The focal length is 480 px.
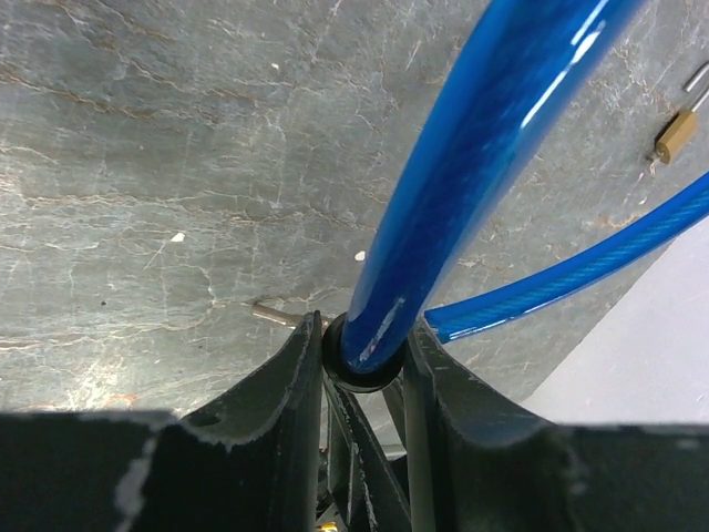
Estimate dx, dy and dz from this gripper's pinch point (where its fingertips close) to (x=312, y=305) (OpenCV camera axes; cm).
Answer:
(-2.5, 0.2, 10.7)

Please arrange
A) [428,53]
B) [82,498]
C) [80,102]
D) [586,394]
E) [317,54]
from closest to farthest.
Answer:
1. [82,498]
2. [80,102]
3. [317,54]
4. [428,53]
5. [586,394]

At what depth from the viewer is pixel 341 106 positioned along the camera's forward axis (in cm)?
19.1

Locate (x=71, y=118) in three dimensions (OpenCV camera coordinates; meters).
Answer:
(-0.082, -0.043, 0.142)

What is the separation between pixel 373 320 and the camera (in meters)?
0.109

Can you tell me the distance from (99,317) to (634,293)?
2.051ft

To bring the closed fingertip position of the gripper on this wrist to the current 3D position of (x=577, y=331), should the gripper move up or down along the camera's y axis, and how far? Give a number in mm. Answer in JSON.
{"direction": "down", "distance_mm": 61}

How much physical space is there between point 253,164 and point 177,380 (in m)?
0.115

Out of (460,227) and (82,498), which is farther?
(460,227)

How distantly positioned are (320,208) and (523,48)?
161mm

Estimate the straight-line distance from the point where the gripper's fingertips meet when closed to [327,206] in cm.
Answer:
8.5

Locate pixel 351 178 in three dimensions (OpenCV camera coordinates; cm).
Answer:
(-0.1, -3.9, 21.7)

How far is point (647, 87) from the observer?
0.314m

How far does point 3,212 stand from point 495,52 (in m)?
0.151

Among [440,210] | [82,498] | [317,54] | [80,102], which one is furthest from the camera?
[317,54]

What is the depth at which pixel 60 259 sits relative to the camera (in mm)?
166

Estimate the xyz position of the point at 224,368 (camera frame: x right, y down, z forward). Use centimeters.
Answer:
(-6.6, 5.2, 24.7)

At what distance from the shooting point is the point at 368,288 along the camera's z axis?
102 millimetres

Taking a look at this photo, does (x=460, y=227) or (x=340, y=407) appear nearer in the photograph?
(x=460, y=227)

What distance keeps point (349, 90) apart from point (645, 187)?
34.5 centimetres

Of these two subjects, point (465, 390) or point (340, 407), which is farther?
point (340, 407)

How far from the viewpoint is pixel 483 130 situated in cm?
6.8

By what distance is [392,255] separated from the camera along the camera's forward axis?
91 mm

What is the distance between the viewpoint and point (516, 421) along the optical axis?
0.233 ft

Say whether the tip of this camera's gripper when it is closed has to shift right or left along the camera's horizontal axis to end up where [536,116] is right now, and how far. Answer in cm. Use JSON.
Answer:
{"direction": "right", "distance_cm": 2.3}

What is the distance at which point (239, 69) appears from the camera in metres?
0.160

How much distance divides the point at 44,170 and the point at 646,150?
400mm
